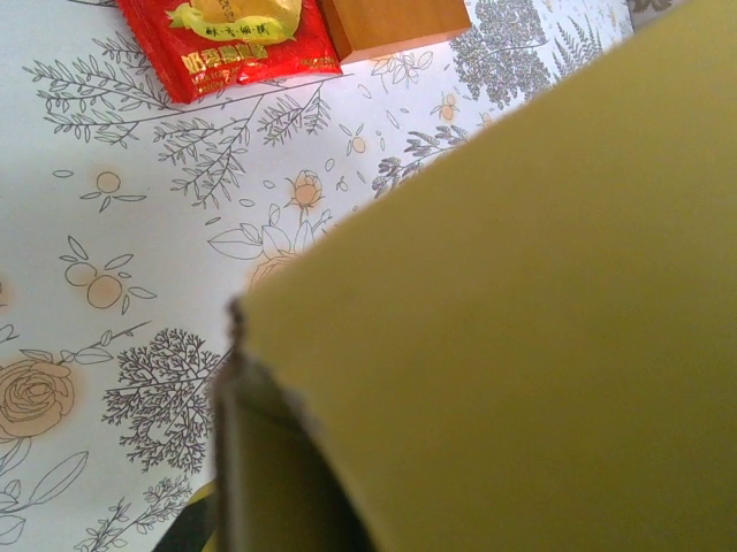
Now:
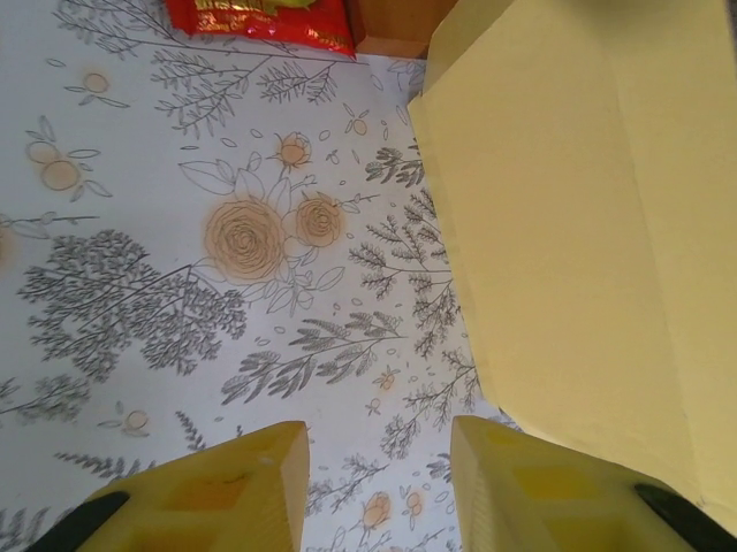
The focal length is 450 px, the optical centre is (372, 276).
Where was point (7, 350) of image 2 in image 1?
[110, 474]
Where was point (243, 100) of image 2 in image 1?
[249, 153]
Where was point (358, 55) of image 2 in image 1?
[343, 68]
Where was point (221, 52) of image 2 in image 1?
[216, 106]
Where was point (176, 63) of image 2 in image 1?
[178, 134]
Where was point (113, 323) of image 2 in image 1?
[192, 416]
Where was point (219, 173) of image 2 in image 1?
[246, 237]
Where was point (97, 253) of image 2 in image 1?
[159, 356]
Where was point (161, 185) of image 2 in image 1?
[198, 268]
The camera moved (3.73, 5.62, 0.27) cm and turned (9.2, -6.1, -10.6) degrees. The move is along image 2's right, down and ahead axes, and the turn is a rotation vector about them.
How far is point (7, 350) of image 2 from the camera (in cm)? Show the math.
Match in image 1: (110, 474)
Lens distortion: small
Corrected for the turn = (110, 474) rotated by (-9.2, 6.1, 10.6) degrees = (115, 501)
Shift in y = 501 - 350 = 151 px
Pixels from centre = 501 - 276 = 225 px
Depth = (focal length * move down - pixels from centre * move ahead) / shift = (450 * 5.62 - 225 * 0.27) / 151 = (2529 - 60.75) / 151 = 2468.25 / 151 = 16.3 cm
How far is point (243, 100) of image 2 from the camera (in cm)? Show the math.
Match in image 1: (249, 153)
Lens distortion: small
Corrected for the turn = (249, 153) rotated by (-9.2, 6.1, 10.6) degrees = (319, 214)
Shift in y = 214 - 100 = 114 px
Pixels from centre = 214 - 276 = -62 px
Depth = (focal length * move down - pixels from centre * move ahead) / shift = (450 * 5.62 - (-62) * 0.27) / 114 = (2529 - (-16.74)) / 114 = 2545.74 / 114 = 22.3 cm
